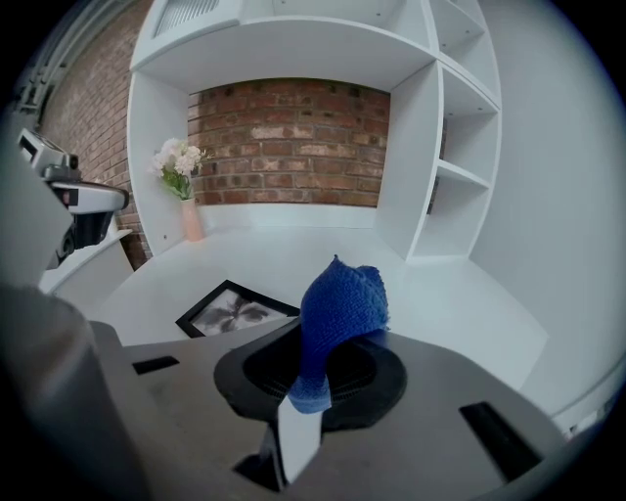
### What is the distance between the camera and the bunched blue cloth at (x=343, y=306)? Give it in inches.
Looks like 3.0 inches.

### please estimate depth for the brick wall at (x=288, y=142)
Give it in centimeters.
Around 46.7 centimeters.

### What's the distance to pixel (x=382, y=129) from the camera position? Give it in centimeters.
I'd say 45.4 centimeters.

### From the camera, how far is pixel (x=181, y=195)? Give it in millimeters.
Looks like 317 millimeters.

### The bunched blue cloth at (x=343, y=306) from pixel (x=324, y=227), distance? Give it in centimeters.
I'd say 47.3 centimeters.

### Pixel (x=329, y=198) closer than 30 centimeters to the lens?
no

